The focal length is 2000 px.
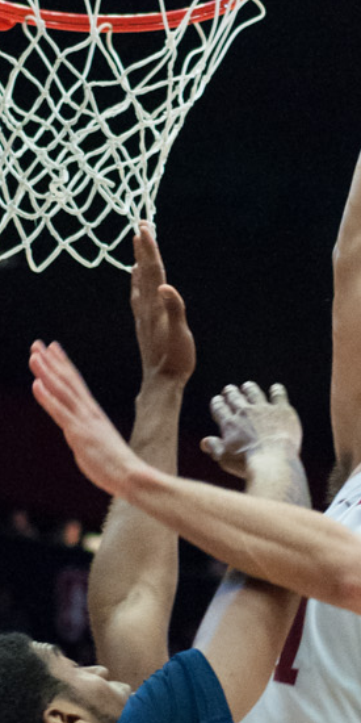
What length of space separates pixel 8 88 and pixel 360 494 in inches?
56.1

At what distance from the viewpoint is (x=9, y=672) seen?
9.02 ft

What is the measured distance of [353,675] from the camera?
3.17 metres

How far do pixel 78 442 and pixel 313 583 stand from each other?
14.8 inches

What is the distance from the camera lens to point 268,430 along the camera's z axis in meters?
3.04

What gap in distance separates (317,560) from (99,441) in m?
0.34

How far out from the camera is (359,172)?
373cm

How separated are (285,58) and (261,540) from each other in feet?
26.7

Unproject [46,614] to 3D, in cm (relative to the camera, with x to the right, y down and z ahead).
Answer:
(-102, 193, 1538)

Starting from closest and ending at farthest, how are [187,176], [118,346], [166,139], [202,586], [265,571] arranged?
[265,571]
[166,139]
[187,176]
[118,346]
[202,586]

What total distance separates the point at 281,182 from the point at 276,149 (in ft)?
1.25

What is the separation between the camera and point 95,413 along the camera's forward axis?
109 inches

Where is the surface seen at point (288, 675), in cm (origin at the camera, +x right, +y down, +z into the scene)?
(17, 50, 322)

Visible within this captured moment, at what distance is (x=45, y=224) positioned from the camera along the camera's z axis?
4.59 meters

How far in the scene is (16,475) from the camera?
49.5 feet

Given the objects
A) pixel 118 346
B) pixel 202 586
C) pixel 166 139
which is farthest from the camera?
pixel 202 586

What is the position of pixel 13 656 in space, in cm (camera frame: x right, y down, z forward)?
(-23, 41, 278)

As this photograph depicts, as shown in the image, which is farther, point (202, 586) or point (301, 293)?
point (202, 586)

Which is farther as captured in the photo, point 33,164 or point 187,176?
point 187,176

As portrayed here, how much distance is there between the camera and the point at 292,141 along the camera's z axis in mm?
11474

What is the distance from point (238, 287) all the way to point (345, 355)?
31.8 feet

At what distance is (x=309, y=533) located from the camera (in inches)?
109
